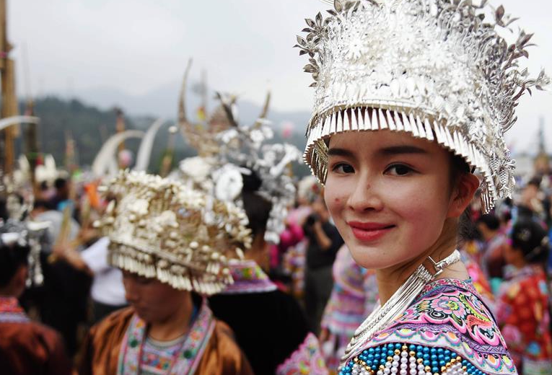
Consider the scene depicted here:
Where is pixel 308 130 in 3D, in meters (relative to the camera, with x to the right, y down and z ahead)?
(0.10, -0.17, 1.46)

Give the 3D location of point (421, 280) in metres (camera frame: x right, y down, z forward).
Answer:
(0.40, 0.26, 1.32)

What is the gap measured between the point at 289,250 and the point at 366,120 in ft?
23.1

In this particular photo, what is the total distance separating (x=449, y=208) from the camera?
1.31m

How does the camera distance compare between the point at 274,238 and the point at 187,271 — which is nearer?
the point at 187,271

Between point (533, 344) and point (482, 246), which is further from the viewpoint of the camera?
point (482, 246)

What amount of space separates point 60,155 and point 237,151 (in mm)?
30358

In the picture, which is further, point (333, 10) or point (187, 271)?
point (187, 271)

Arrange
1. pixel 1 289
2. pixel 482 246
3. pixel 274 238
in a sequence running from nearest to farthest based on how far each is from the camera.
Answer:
pixel 1 289 < pixel 274 238 < pixel 482 246

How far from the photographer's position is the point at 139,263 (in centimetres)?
229

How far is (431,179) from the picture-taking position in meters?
1.20

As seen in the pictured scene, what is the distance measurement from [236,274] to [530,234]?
261cm

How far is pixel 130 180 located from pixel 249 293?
0.97 metres

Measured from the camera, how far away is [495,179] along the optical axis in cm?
132

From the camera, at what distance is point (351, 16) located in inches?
52.1

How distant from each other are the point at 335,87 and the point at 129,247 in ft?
4.81

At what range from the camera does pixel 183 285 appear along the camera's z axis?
2.28 m

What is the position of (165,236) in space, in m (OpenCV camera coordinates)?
(-0.54, 0.24, 2.32)

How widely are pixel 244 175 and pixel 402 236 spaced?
7.59 ft

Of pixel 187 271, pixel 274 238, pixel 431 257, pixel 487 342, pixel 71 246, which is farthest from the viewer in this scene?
pixel 71 246

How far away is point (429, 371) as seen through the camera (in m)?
1.02

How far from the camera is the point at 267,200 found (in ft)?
11.2

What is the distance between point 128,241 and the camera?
2.31 meters
